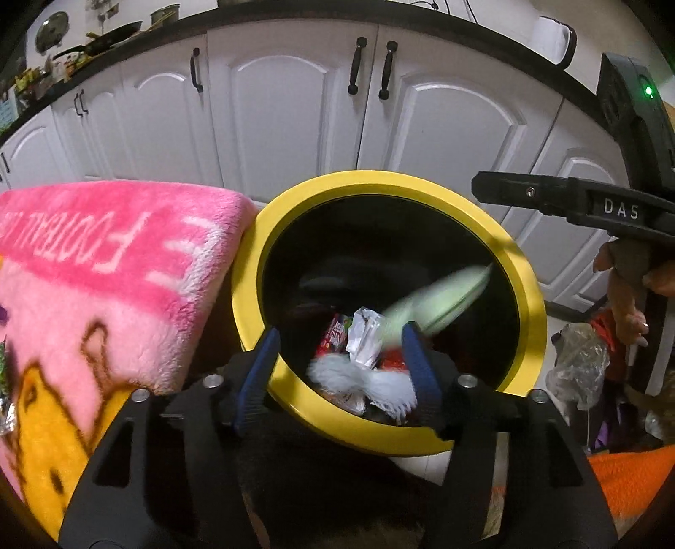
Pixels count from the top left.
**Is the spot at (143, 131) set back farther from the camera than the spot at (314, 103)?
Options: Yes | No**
Yes

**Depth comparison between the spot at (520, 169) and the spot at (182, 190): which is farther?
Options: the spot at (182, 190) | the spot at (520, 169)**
the spot at (520, 169)

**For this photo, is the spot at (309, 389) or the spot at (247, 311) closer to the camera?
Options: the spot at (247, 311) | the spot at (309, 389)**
the spot at (309, 389)

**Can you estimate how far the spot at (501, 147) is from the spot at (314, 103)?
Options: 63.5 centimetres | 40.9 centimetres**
40.9 centimetres

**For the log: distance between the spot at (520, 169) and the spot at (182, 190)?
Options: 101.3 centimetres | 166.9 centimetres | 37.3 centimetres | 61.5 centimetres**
61.5 centimetres

